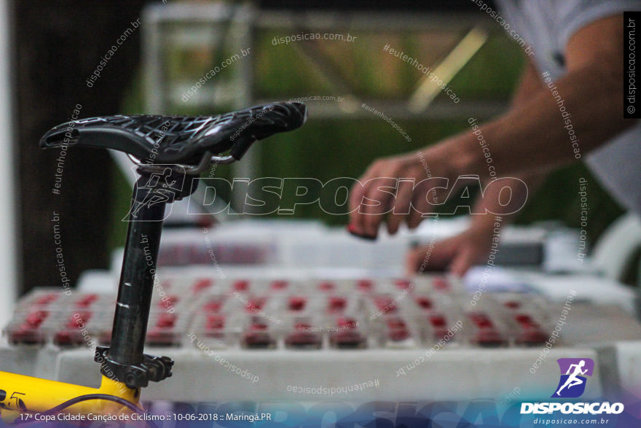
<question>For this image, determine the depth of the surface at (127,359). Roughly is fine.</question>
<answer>82cm.</answer>
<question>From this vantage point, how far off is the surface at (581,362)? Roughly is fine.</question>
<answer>102cm.</answer>
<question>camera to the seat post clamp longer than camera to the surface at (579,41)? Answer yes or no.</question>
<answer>No.</answer>
